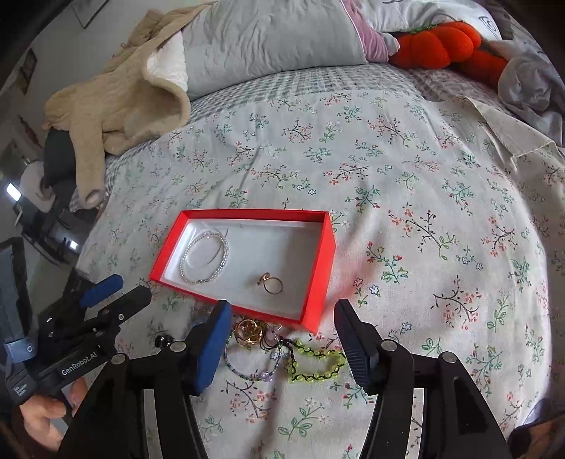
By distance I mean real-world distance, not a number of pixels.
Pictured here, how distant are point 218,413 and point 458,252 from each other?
294mm

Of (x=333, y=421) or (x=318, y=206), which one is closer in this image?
(x=333, y=421)

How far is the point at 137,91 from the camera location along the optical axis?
1.885 feet

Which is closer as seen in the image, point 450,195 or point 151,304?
point 450,195

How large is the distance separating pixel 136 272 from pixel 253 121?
1.142 feet

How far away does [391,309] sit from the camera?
0.176m

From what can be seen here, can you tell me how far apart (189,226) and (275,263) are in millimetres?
129

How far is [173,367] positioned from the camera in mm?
61

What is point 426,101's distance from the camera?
0.285 m

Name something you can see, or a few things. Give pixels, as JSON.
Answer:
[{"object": "grey pillow", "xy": [268, 39]}, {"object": "silver bead bracelet", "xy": [204, 260]}, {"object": "orange plush toy", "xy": [437, 43]}, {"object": "thin beaded strand", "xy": [247, 370]}, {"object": "neon yellow bracelet", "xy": [315, 366]}, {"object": "gold ring", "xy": [269, 282]}]

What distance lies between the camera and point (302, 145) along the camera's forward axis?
13.36 inches

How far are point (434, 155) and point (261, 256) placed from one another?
302 millimetres

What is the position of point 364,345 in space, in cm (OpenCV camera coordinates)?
(3.0, 3.7, 7.3)

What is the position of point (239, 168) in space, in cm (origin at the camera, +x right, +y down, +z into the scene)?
(-7.7, -13.8, 35.5)

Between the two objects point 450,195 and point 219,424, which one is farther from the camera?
point 450,195

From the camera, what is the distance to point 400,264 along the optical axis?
191 millimetres

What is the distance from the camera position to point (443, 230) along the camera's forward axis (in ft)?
0.631

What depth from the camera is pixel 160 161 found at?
46.4 cm
